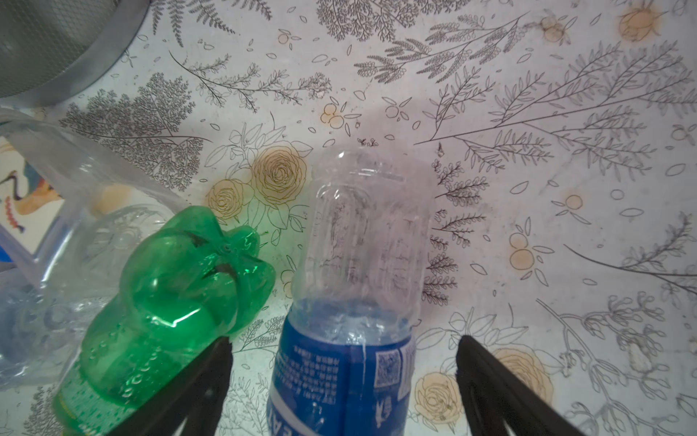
Carrying the green bottle seen at (197, 283) to the Pocari Sweat bottle seen at (339, 388) means a horizontal move to the right in the frame.
Considering only the image's vertical axis, the way the green bottle seen at (197, 283) lies from the Pocari Sweat bottle seen at (339, 388) is up.
